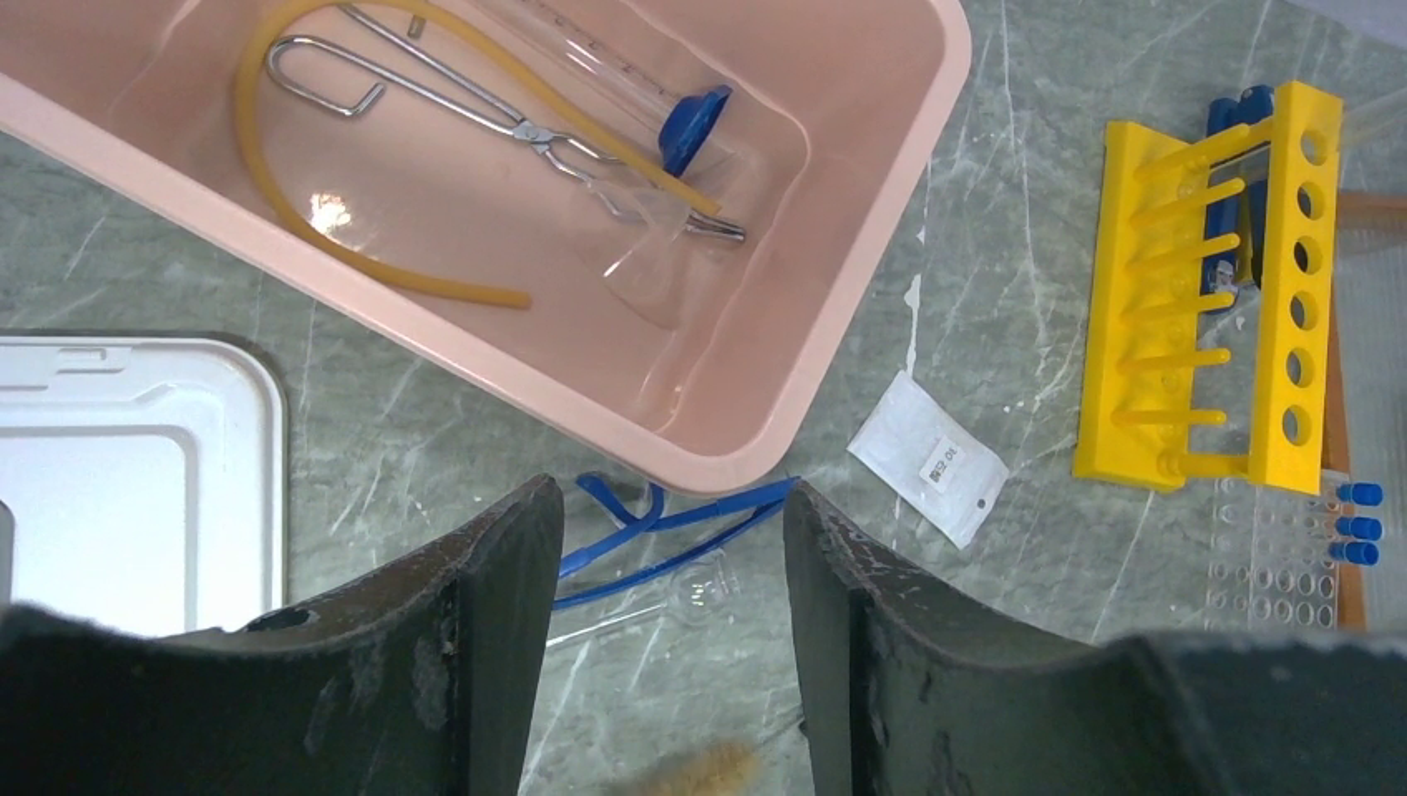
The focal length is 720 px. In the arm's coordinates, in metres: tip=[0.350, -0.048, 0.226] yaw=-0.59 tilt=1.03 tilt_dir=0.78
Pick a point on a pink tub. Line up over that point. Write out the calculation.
Pink tub: pixel (163, 50)
Where the gripper would land: (556, 481)
Gap right in the picture ≈ -0.165 m
Gap up in the picture ≈ 0.169 m
Picture right, in the arm's axes = (cos(yaw), sin(yaw)) = (cos(-0.59), sin(-0.59)) = (0.831, -0.556)
Picture up, in the arm's axes = (-sin(yaw), cos(yaw)) = (0.556, 0.831)
Move = gap right · picture right + gap up · picture up = -0.165 · (0.831, -0.556) + 0.169 · (0.556, 0.831) = (-0.043, 0.232) m
New position = tip + move = (0.350, -0.048) + (-0.043, 0.232) = (0.307, 0.184) m
Length of the move = √((-0.043)² + 0.232²) = 0.236 m
Lined up already (within 0.02 m)? 0.236 ≥ 0.02, so no
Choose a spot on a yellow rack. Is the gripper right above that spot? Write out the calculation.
Yellow rack: pixel (1145, 357)
Where the gripper would land: (556, 481)
Gap right in the picture ≈ 0.355 m
Gap up in the picture ≈ 0.080 m
Picture right, in the arm's axes = (cos(yaw), sin(yaw)) = (cos(-0.59), sin(-0.59)) = (0.831, -0.556)
Picture up, in the arm's axes = (-sin(yaw), cos(yaw)) = (0.556, 0.831)
Move = gap right · picture right + gap up · picture up = 0.355 · (0.831, -0.556) + 0.080 · (0.556, 0.831) = (0.339, -0.131) m
New position = tip + move = (0.350, -0.048) + (0.339, -0.131) = (0.689, -0.179) m
Length of the move = √(0.339² + (-0.131)²) = 0.363 m
Lined up (within 0.02 m)? 0.363 ≥ 0.02, so no
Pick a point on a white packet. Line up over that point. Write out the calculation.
White packet: pixel (929, 460)
Where the gripper would land: (556, 481)
Gap right in the picture ≈ 0.211 m
Gap up in the picture ≈ 0.014 m
Picture right, in the arm's axes = (cos(yaw), sin(yaw)) = (cos(-0.59), sin(-0.59)) = (0.831, -0.556)
Picture up, in the arm's axes = (-sin(yaw), cos(yaw)) = (0.556, 0.831)
Move = gap right · picture right + gap up · picture up = 0.211 · (0.831, -0.556) + 0.014 · (0.556, 0.831) = (0.183, -0.106) m
New position = tip + move = (0.350, -0.048) + (0.183, -0.106) = (0.533, -0.154) m
Length of the move = √(0.183² + (-0.106)²) = 0.211 m
Lined up already (within 0.02 m)? 0.211 ≥ 0.02, so no
